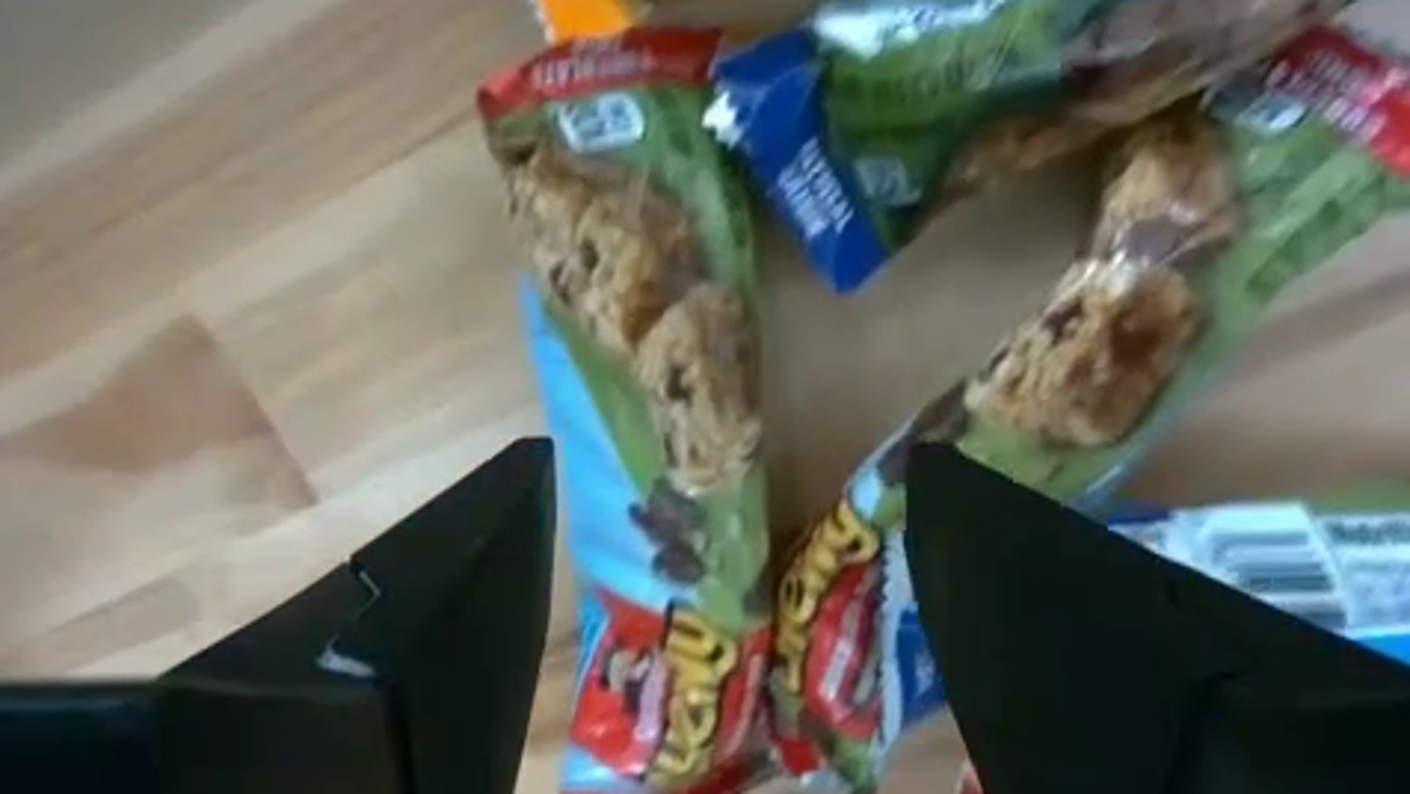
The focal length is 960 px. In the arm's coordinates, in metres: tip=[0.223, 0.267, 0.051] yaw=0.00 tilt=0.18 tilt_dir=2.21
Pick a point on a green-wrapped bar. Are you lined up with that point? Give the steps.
Green-wrapped bar: pixel (635, 277)
Where the gripper would land: (734, 426)
Gap right in the picture ≈ -0.013 m
Gap up in the picture ≈ 0.021 m
Picture right, in the arm's axes = (cos(yaw), sin(yaw)) = (cos(0.00), sin(0.00)) = (1.000, 0.000)
Picture up, in the arm's axes = (-sin(yaw), cos(yaw)) = (0.000, 1.000)
Move = gap right × picture right + gap up × picture up = -0.013 × (1.000, 0.000) + 0.021 × (0.000, 1.000) = (-0.013, 0.021) m
New position = tip + move = (0.223, 0.267) + (-0.013, 0.021) = (0.210, 0.288) m
Distance to move = √((-0.013)² + 0.021²) = 0.025 m
Lined up (within 0.02 m)? 0.025 ≥ 0.02, so no
